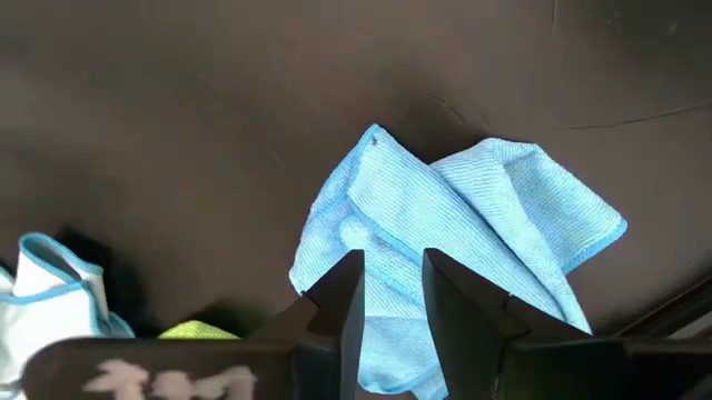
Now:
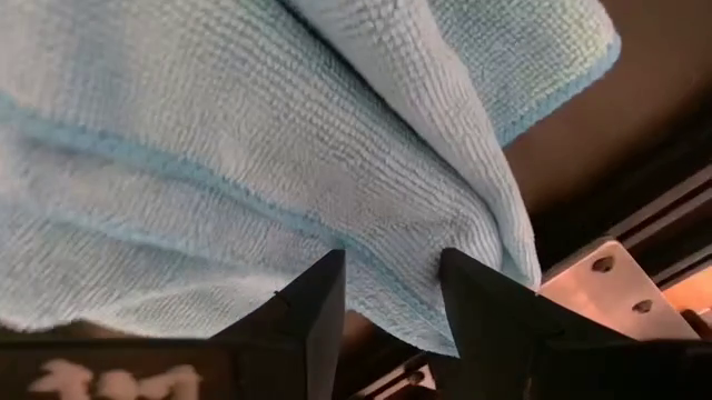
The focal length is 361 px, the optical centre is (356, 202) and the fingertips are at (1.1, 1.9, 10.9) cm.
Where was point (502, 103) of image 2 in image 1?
[566, 248]
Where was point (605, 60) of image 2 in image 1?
[617, 231]
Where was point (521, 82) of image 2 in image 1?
[575, 238]
